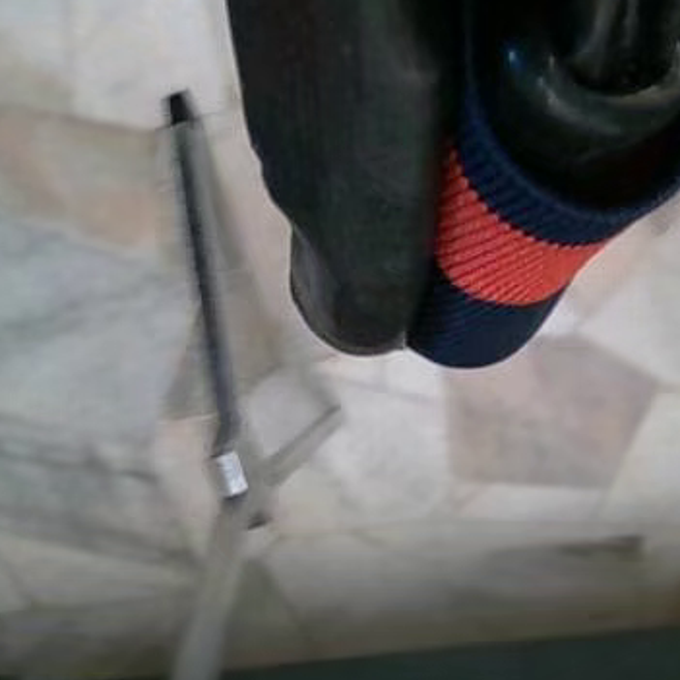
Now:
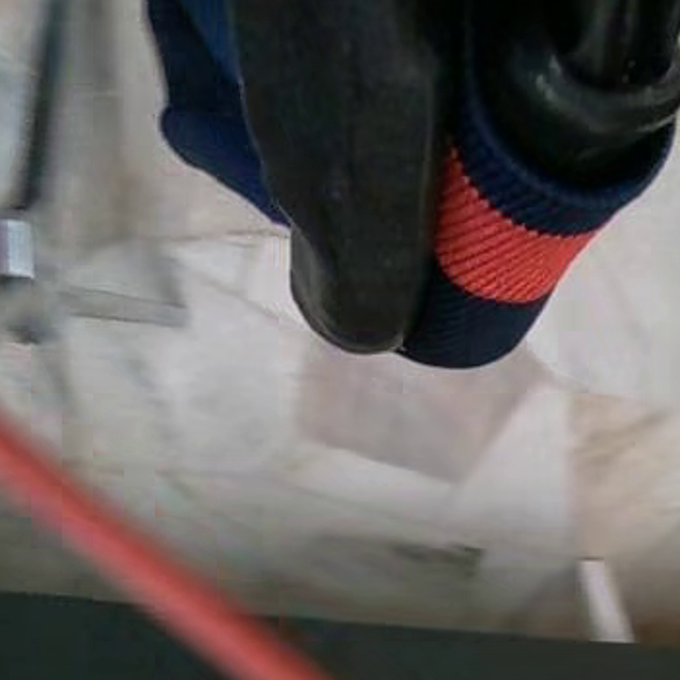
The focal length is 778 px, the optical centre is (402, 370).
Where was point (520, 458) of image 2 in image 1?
[656, 456]
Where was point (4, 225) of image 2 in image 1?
[220, 466]
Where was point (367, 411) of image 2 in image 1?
[510, 450]
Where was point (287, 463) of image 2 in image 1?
[452, 504]
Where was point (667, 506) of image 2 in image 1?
out of view
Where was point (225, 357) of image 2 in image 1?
[381, 436]
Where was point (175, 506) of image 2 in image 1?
[367, 555]
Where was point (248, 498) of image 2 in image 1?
[426, 537]
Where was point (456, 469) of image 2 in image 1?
[601, 477]
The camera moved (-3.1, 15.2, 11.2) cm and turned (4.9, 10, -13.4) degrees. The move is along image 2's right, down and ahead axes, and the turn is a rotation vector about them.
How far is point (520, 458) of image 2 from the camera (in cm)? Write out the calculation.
Same point in image 1: (656, 456)
Lens distortion: small
With the camera's turn undone = (656, 456) rotated by (-4.9, -10, 13.4) degrees = (483, 559)
Disparity in y = 559 − 458 = 101 px
Pixels from centre = 559 − 370 = 189 px
Depth = (focal length × move down − pixels from centre × move ahead) ÷ disparity = (778 × 15.2 − 189 × 11.2) ÷ 101 = (11825.6 − 2116.8) ÷ 101 = 9708.8 ÷ 101 = 96.1 cm
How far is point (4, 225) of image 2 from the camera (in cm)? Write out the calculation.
Same point in image 1: (220, 466)
Lens distortion: small
With the camera's turn undone = (220, 466) rotated by (-4.9, -10, 13.4) degrees = (40, 477)
Disparity in y = 477 − 225 = 252 px
Pixels from centre = 477 − 370 = 107 px
Depth = (focal length × move down − pixels from centre × move ahead) ÷ disparity = (778 × 15.2 − 107 × 11.2) ÷ 252 = (11825.6 − 1198.4) ÷ 252 = 10627.2 ÷ 252 = 42.2 cm
